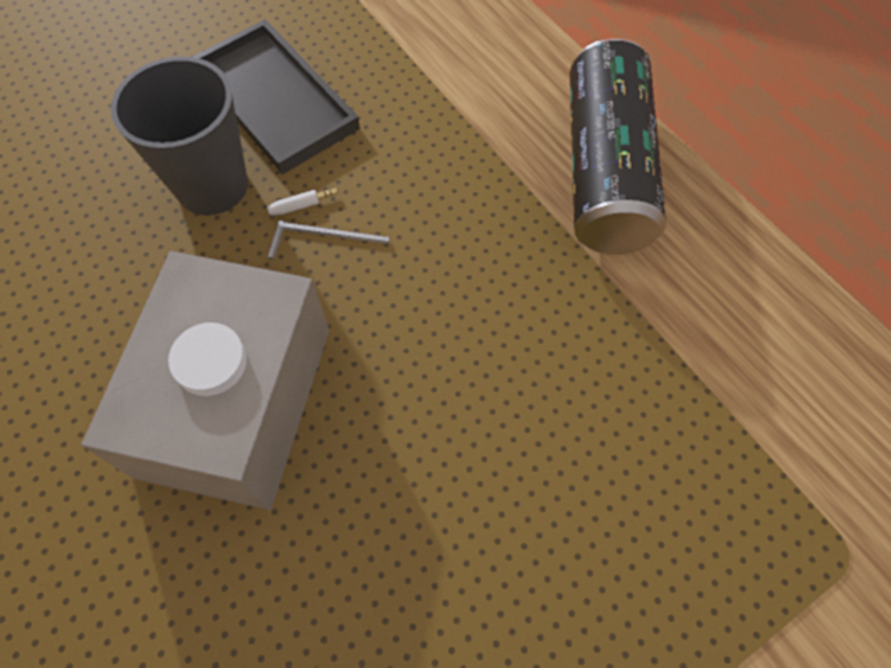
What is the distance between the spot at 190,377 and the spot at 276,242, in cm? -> About 13.6cm
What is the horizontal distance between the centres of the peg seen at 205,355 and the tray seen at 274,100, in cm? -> About 22.8cm
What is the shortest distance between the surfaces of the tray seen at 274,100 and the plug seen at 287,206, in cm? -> About 2.4cm
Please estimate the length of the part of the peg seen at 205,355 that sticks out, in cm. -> About 0.9cm
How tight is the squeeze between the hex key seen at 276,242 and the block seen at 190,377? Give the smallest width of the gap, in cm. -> About 3.9cm
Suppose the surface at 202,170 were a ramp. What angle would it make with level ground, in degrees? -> About 82 degrees
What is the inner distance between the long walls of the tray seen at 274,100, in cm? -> About 5.5cm
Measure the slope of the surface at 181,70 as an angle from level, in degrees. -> About 82 degrees
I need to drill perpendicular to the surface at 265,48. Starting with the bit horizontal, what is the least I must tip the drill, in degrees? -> About 89 degrees
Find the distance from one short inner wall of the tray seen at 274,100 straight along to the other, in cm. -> About 10.9cm
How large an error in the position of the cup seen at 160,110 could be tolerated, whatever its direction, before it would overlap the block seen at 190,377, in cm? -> About 5.7cm
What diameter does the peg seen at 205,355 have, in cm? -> About 3.5cm
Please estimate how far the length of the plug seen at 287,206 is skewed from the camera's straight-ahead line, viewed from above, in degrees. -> About 70 degrees
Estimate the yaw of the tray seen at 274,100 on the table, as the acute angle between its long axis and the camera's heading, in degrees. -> About 38 degrees
